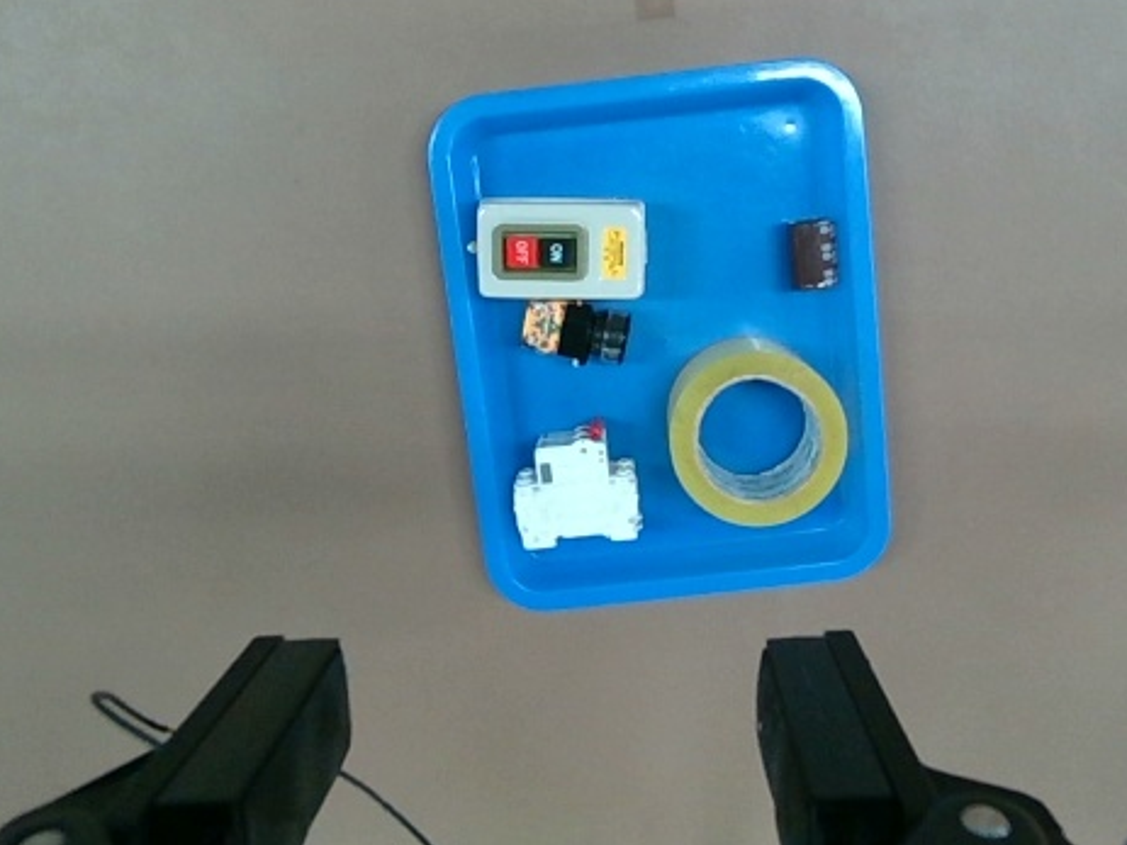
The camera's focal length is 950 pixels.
Question: If a camera held a short fixed distance away must tile images to capture a whole object, which of the tape or the blue tray located at (743, 149) would need more tiles?
Answer: the blue tray

Question: Suppose a fan blew on the blue tray located at (743, 149) from the side that faces away from the centre of the picture. Which way would it get pushed, left or right?
Answer: left

Question: Which would take less wrapping paper to cover completely, the blue tray located at (743, 149) or the tape?
Answer: the tape

Question: Should a person facing the camera turn right to look at the tape?
Answer: no

